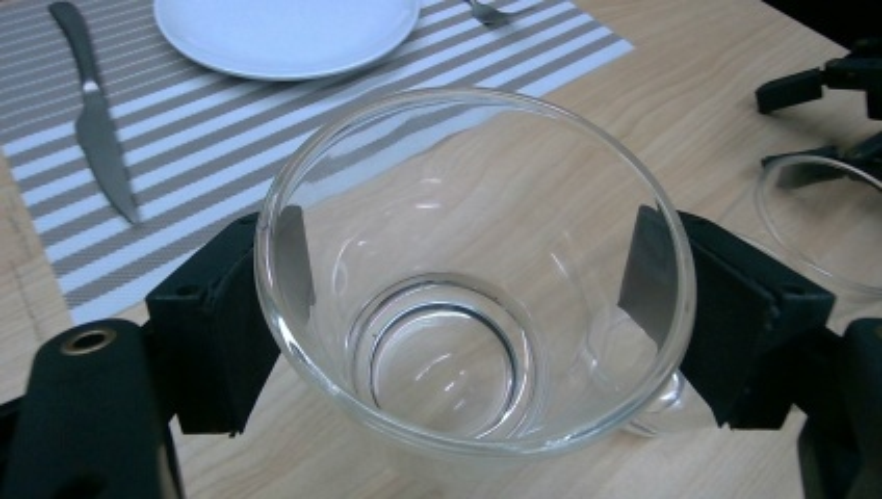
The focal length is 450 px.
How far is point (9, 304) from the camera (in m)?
0.227
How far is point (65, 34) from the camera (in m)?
0.331
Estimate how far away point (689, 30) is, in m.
0.416
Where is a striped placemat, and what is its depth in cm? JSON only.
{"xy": [213, 129], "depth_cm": 29.9}
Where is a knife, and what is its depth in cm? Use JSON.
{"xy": [96, 134], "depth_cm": 28.5}
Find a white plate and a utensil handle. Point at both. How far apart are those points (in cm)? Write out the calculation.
White plate: at (258, 38), depth ≈ 34.5 cm
Utensil handle: at (75, 30), depth ≈ 33.0 cm
Difference across the image ≈ 12.9 cm
Depth difference = 34.5 - 33.0 = 1.5 cm
Straight-line distance = √(difference across the image² + depth difference²) = √(12.9² + 1.5²) = 13.0 cm
